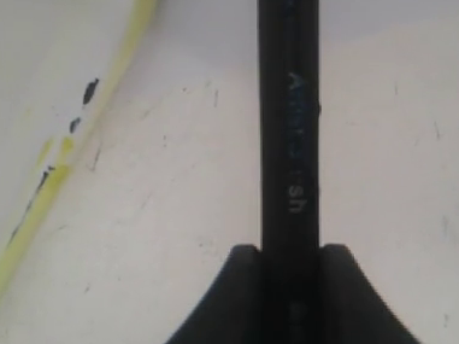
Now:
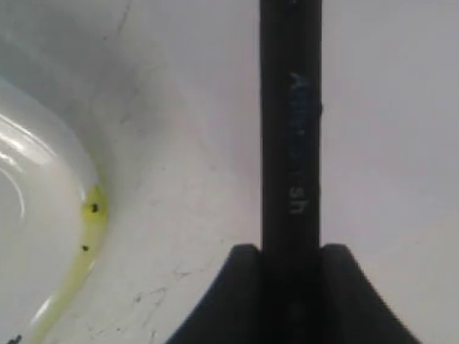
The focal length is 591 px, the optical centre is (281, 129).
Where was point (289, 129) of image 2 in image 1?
moved
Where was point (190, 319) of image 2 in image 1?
on the gripper
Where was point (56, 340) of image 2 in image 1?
[130, 99]
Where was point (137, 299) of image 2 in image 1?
[199, 58]
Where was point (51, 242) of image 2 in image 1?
out of view
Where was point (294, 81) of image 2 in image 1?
moved
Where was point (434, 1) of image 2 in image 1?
out of view
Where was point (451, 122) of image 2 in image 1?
out of view
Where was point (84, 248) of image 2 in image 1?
out of view
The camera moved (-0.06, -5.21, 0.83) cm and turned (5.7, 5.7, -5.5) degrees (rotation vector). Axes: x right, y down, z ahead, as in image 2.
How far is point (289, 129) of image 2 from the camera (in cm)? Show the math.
Match in image 1: it moved, so can't triangulate
Estimated depth ≈ 10.1 cm
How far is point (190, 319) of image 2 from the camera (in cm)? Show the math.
Match in image 1: it moves with the camera, so can't triangulate
Estimated depth ≈ 8.9 cm
